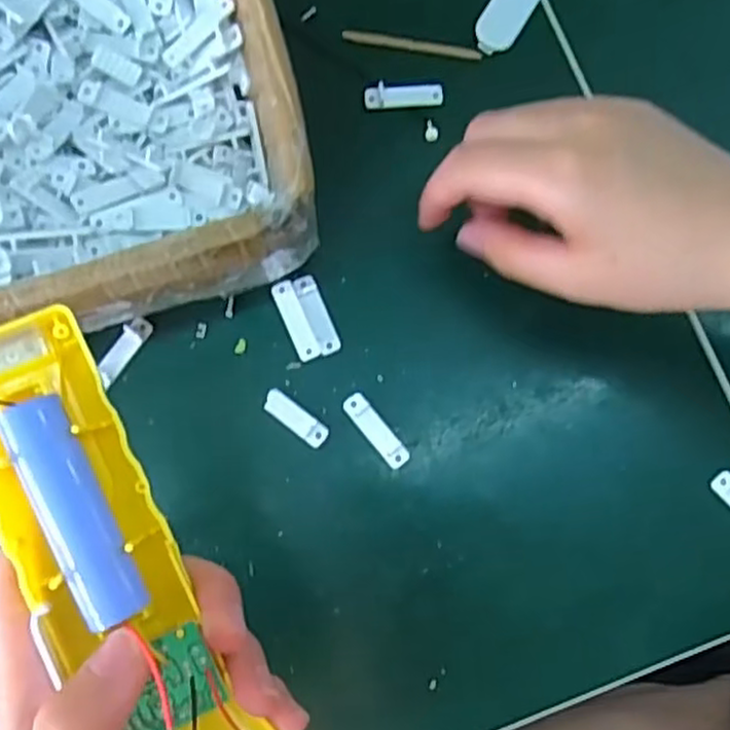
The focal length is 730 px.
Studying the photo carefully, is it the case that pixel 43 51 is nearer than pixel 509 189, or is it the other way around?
pixel 509 189

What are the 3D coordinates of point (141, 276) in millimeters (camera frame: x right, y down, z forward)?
(-80, -32, 261)

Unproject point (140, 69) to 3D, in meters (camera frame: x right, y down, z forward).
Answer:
(-0.095, -0.125, 0.312)

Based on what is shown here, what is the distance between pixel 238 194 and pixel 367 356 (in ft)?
0.295

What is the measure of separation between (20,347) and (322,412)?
0.135 metres

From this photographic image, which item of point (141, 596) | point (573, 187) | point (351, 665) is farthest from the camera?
point (351, 665)

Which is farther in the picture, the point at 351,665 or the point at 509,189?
the point at 351,665

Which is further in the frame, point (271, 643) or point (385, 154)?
point (385, 154)

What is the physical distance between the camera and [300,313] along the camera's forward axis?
0.330 meters

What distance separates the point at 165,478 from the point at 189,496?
14mm

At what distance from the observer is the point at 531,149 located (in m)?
0.251

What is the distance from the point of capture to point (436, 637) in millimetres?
308

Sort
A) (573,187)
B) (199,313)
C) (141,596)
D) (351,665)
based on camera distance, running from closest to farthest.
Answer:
1. (141,596)
2. (573,187)
3. (351,665)
4. (199,313)

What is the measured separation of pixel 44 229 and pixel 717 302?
253mm

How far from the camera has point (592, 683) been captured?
302 millimetres

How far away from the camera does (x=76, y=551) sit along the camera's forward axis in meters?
0.201

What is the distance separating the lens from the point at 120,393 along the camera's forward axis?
330mm

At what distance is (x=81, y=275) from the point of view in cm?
25.7

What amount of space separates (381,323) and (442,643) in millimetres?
141

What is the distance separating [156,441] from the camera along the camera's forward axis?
1.069ft

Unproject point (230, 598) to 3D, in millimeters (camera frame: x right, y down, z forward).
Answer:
(-41, 71, 221)

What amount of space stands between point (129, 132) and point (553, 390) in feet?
0.704

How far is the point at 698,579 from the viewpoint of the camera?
0.313 metres
